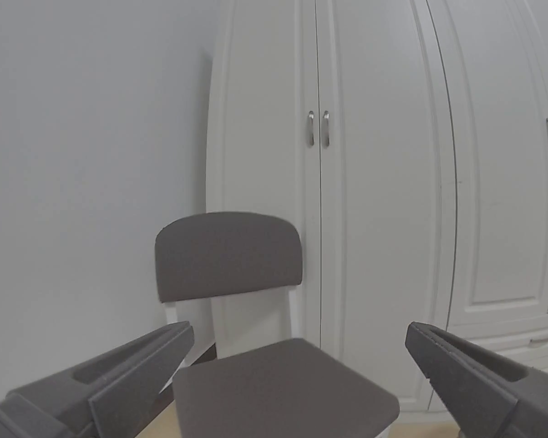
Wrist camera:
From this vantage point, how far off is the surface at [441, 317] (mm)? 575
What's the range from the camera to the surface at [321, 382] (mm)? 445
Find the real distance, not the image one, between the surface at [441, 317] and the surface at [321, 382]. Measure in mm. 426
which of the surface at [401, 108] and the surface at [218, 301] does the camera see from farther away surface at [218, 301]
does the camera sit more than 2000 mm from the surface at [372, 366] no
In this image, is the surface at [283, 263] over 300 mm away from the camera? yes
